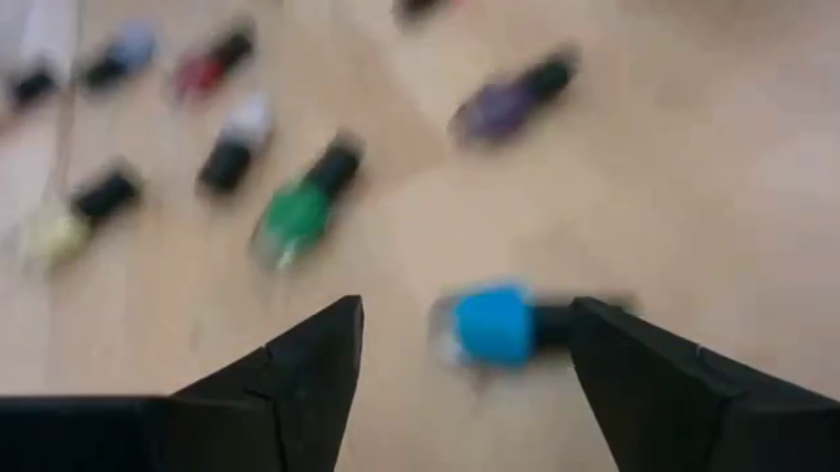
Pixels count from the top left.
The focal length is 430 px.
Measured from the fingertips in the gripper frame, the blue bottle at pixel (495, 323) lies 0.012 meters right, 0.016 meters down and 0.019 meters forward.
